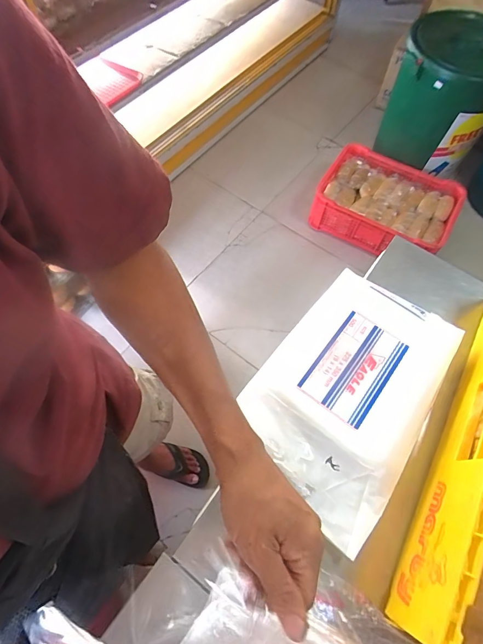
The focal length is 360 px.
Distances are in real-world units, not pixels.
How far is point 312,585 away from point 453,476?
245 millimetres

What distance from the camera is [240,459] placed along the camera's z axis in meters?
0.281

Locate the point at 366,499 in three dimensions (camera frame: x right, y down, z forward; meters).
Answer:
(0.151, 0.215, 0.437)

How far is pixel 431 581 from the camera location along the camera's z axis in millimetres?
357

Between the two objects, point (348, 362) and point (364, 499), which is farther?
point (348, 362)

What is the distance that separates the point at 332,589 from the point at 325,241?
126.1 cm

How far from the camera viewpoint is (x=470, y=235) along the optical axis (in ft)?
5.444

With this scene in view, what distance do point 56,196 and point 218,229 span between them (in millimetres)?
1314

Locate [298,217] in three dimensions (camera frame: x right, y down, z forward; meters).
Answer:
(0.246, -0.451, 1.553)

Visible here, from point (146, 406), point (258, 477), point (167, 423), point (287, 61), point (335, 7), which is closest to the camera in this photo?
point (258, 477)

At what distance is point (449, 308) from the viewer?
57.8 cm

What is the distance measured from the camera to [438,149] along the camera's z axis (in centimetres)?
131.6

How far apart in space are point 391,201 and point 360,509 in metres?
1.176

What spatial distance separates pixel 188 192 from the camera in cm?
155.1

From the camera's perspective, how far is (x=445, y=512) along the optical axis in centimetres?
39.9

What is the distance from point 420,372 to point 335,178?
1096mm

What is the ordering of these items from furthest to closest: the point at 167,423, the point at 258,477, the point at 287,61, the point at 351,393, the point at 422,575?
the point at 287,61, the point at 167,423, the point at 351,393, the point at 422,575, the point at 258,477

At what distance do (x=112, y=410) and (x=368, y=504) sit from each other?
326 mm

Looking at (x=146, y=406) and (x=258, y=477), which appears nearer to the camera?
(x=258, y=477)

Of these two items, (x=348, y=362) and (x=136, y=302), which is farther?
(x=348, y=362)

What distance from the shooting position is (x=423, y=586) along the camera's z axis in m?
0.364

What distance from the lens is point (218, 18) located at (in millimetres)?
1359

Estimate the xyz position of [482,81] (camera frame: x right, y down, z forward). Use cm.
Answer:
(73.9, -73.8, 110.6)
